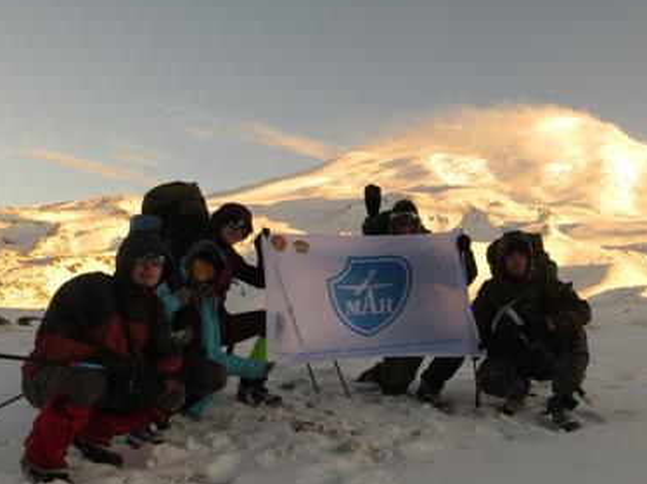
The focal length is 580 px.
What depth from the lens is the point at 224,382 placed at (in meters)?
3.88

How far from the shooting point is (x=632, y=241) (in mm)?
29475

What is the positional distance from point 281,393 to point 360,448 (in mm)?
1586

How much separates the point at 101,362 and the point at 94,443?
0.50m

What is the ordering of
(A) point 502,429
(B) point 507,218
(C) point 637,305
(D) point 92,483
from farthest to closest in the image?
(B) point 507,218, (C) point 637,305, (A) point 502,429, (D) point 92,483

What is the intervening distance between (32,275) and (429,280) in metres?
18.4

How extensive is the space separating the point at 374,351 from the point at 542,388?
5.17 feet

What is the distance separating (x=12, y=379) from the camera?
5.19 metres

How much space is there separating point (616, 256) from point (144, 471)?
26217 millimetres

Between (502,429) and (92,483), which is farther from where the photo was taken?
(502,429)

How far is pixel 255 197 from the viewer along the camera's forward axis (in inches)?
2102

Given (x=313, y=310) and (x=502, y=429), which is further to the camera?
(x=313, y=310)

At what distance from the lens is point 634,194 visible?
196 feet

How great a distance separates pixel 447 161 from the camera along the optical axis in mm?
70536

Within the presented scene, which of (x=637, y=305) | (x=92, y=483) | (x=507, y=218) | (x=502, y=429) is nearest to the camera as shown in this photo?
(x=92, y=483)

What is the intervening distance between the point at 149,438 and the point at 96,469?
0.49 meters

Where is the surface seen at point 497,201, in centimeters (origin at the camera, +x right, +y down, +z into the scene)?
(1292, -298, 4161)

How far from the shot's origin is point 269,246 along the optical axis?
4961 millimetres

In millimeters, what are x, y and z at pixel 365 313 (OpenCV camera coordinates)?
(376, 623, 4925)

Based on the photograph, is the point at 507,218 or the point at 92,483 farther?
the point at 507,218

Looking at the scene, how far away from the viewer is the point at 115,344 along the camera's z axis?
130 inches

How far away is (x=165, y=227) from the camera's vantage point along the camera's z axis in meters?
4.69

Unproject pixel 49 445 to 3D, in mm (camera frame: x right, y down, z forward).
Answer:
(-1337, 1004, 2937)
